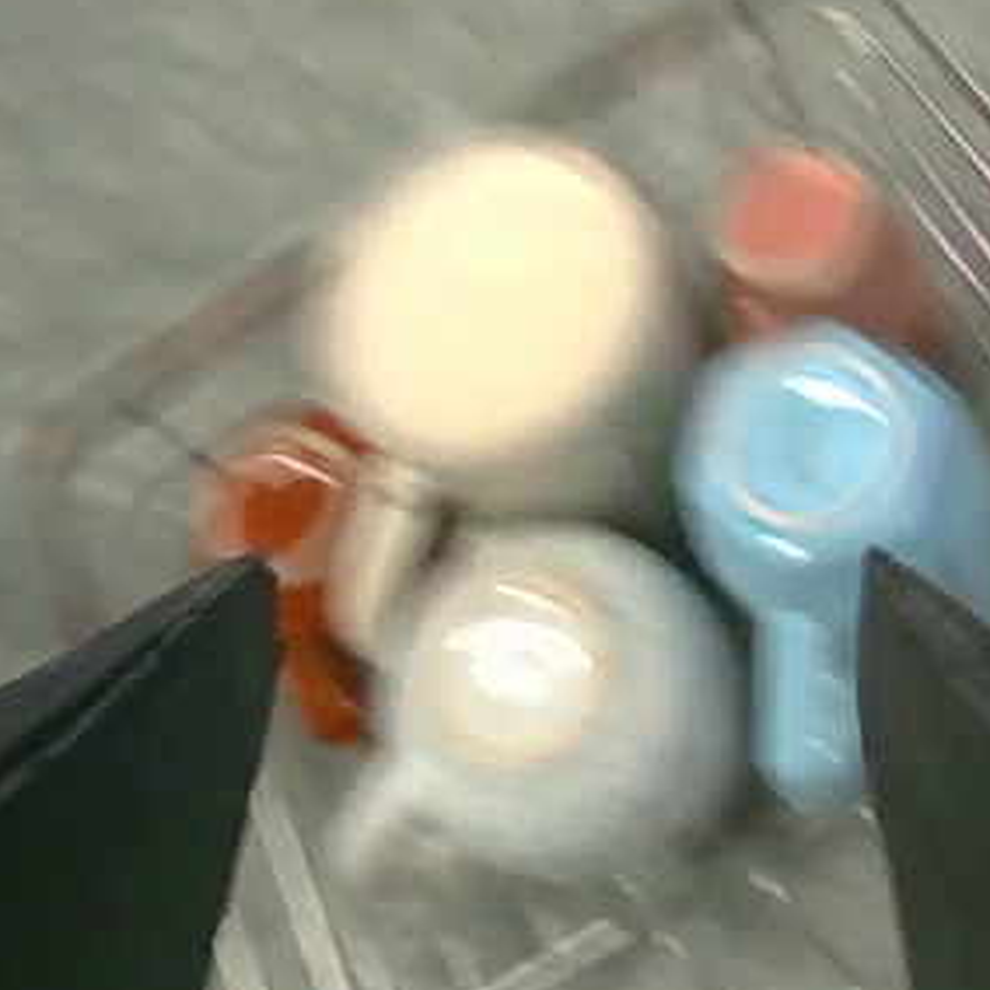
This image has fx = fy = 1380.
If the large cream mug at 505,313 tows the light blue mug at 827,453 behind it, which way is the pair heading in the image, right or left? left
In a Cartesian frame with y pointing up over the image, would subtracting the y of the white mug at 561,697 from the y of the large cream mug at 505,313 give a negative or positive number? positive
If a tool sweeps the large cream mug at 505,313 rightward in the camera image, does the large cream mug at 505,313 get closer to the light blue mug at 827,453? yes
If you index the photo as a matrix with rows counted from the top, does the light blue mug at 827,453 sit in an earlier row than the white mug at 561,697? yes
